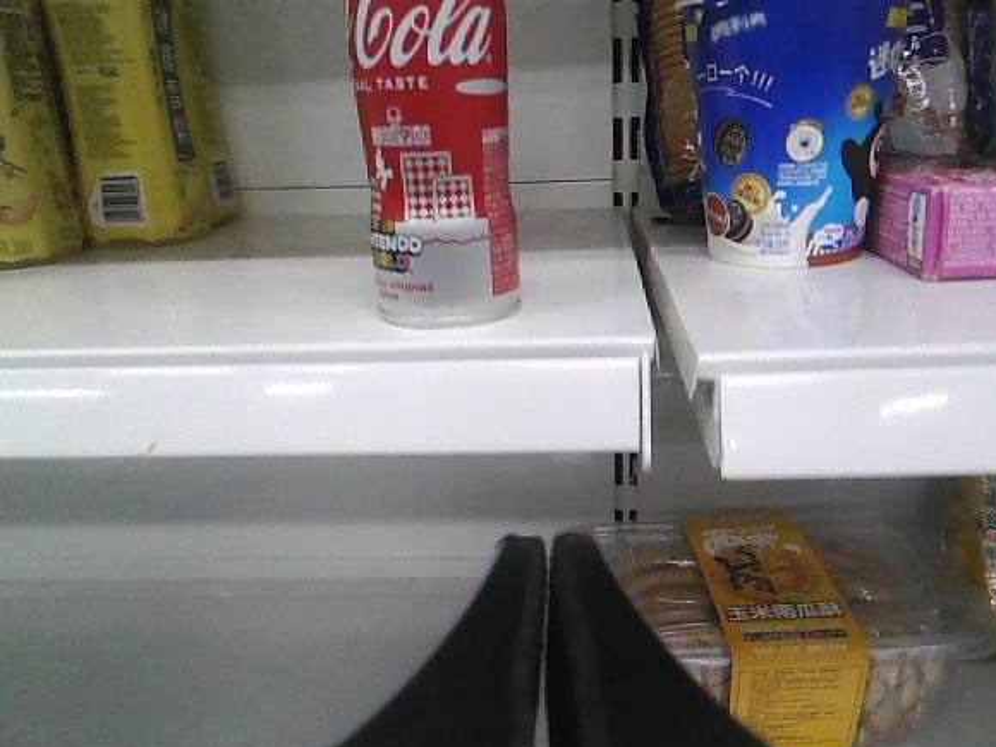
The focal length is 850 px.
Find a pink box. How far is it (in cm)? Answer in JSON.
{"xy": [979, 215], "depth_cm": 31.2}
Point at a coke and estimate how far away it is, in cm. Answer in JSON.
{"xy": [438, 170], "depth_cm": 27.7}
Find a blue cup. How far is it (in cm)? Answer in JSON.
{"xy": [789, 129], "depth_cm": 33.8}
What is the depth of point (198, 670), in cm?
60.6
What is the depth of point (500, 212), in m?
0.292
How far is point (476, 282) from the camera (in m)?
0.290
